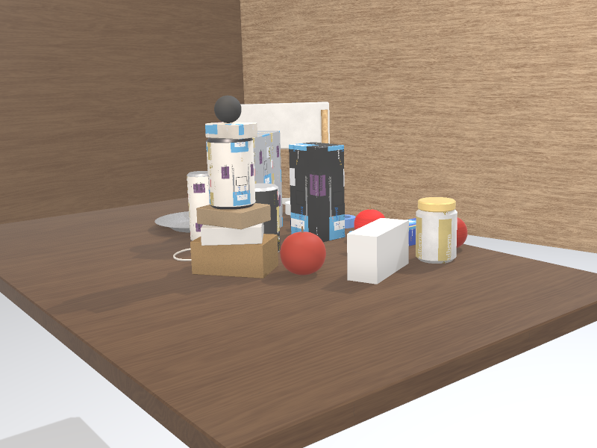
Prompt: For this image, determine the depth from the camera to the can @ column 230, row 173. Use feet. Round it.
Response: 4 feet

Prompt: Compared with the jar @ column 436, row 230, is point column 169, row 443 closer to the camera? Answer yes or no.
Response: No

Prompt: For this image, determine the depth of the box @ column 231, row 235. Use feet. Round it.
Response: 4 feet

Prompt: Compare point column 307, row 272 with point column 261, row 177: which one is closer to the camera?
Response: Point column 307, row 272

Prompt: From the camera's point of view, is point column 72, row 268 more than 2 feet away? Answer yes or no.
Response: Yes

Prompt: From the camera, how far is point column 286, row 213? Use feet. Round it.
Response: 5 feet

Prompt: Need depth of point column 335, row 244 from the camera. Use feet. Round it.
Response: 4 feet

